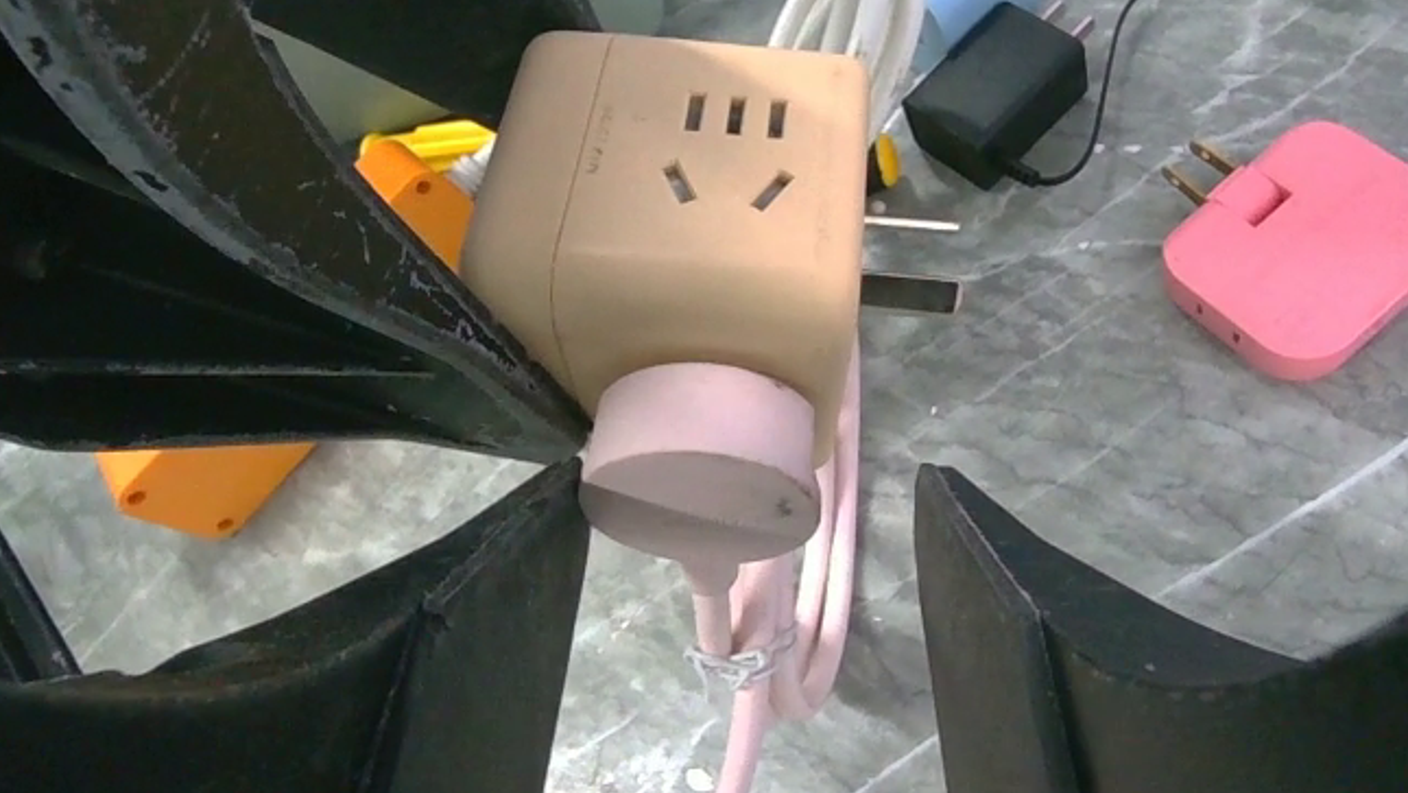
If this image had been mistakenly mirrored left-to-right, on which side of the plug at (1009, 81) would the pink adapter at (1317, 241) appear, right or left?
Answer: Left
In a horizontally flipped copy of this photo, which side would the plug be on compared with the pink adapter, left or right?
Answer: Right
